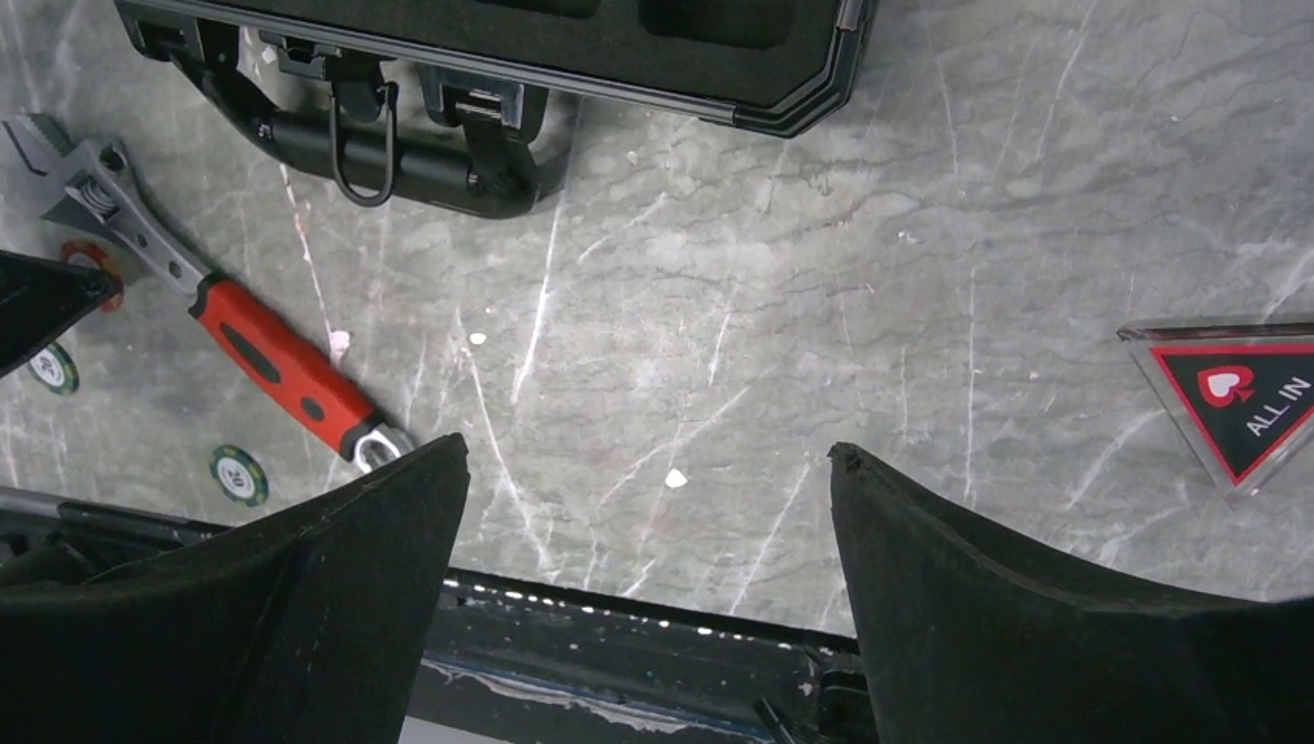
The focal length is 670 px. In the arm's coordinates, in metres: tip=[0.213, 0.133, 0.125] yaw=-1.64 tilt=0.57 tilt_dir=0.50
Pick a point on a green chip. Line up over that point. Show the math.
Green chip: at (239, 476)
Where the gripper would land: (759, 304)
Gap right in the image ≈ -0.300 m
Gap up in the image ≈ -0.132 m
Image right, in the arm's axes = (cos(yaw), sin(yaw)) = (cos(-1.64), sin(-1.64)) = (-0.069, -0.998)
Image up, in the arm's axes = (-sin(yaw), cos(yaw)) = (0.998, -0.069)
Move = gap right * image right + gap up * image up = -0.300 * (-0.069, -0.998) + (-0.132) * (0.998, -0.069) = (-0.111, 0.309) m
Target = tip + move = (0.213, 0.133) + (-0.111, 0.309) = (0.102, 0.442) m
Distance to move = sqrt((-0.111)^2 + 0.309^2) = 0.328 m
Lined up before the move (within 0.02 m)? 0.328 >= 0.02, so no
